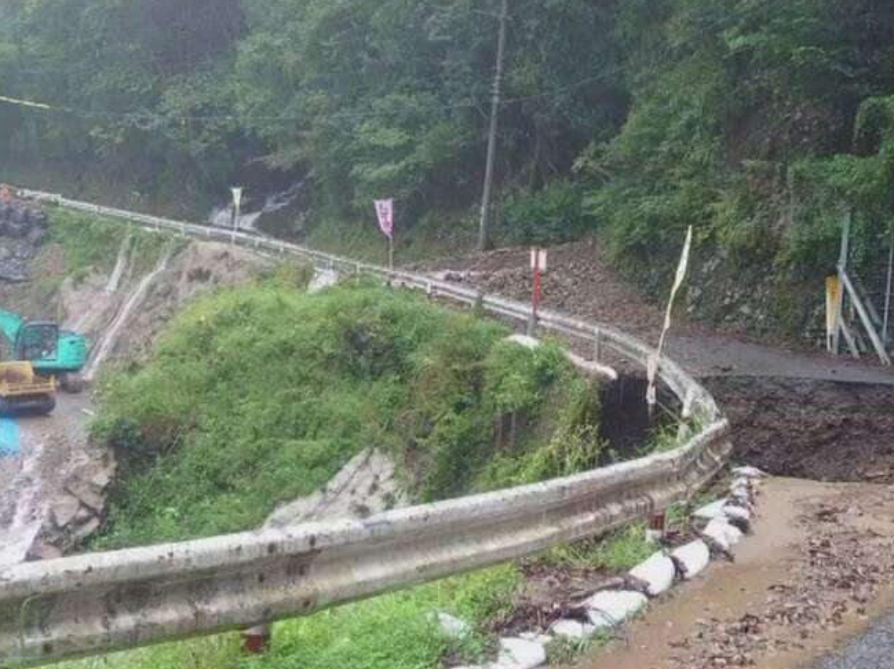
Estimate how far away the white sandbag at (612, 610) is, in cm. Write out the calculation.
Edges: (585, 610), (648, 600)
Physical span ~ 30.0 cm
Span in pixels = sqrt((648 - 585)**2 + (610 - 600)**2) = 64 px
Focal length ~ 1190 px
Distance = focal length * physical span / span in pixels = 1190 * 30.0 / 64 = 557.8 cm
